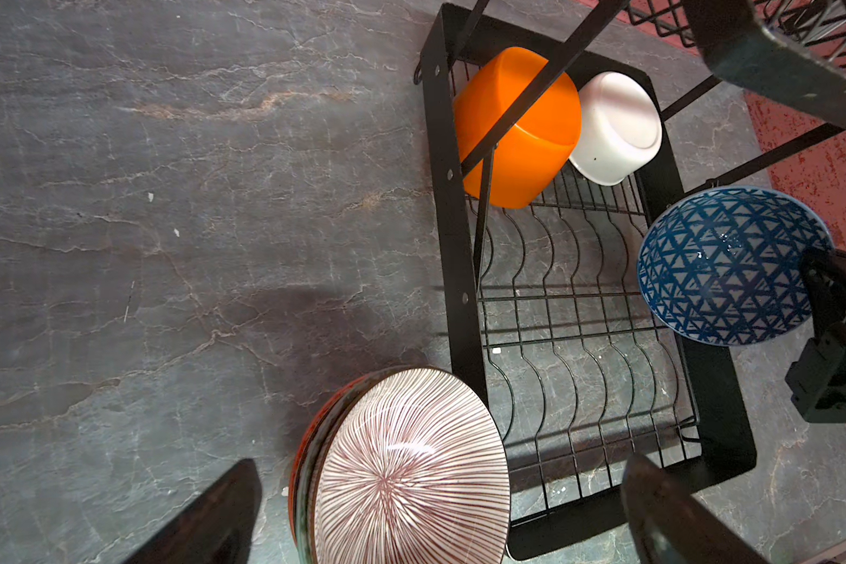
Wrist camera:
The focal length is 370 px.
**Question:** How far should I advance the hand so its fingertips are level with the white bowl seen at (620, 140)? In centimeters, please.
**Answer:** 31 cm

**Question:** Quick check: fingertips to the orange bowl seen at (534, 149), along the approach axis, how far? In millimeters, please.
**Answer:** 229 mm

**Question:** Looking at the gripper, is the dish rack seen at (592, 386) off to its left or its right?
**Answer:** right

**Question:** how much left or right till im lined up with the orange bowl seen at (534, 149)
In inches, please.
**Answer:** 3 in right

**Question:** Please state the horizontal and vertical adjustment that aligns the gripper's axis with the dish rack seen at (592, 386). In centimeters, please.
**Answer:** 15 cm right / 17 cm down

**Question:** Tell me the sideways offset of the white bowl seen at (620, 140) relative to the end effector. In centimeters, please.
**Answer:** 18 cm right

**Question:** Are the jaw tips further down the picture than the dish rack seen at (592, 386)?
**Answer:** yes

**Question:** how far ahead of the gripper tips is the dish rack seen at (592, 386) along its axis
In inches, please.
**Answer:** 8 in

